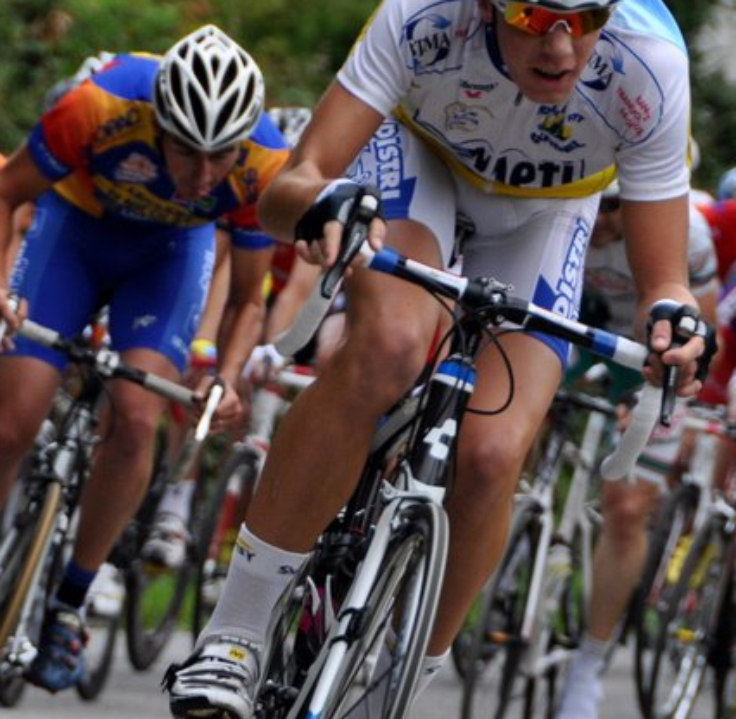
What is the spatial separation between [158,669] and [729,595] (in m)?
2.88

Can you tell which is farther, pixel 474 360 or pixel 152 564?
pixel 152 564

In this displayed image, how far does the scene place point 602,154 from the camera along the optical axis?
34.3 ft

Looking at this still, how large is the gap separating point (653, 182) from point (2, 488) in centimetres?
460

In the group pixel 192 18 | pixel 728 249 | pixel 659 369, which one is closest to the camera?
pixel 659 369

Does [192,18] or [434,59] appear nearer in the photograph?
[434,59]

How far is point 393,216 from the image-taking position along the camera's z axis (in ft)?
34.2

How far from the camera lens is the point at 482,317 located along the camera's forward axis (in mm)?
9322

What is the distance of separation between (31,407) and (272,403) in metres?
7.39

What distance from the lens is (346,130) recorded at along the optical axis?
9782mm

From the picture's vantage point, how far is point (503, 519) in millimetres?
10119

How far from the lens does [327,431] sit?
32.0 feet

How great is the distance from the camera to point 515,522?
59.2 feet

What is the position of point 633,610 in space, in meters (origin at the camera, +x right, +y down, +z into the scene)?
(1.15, 1.09, 20.46)

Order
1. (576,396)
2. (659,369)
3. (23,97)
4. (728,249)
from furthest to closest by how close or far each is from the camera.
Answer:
(23,97) → (728,249) → (576,396) → (659,369)

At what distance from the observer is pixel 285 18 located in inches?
2122

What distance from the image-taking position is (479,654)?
17814 millimetres

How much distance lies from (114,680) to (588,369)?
10.2 feet

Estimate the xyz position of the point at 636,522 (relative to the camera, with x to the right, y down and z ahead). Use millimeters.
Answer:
(1105, 671, 19367)

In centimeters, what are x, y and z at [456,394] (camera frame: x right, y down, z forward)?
(18, 7, 930)

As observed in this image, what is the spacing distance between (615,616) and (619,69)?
925cm

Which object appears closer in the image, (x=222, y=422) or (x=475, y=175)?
(x=475, y=175)

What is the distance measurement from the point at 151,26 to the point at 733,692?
760 inches
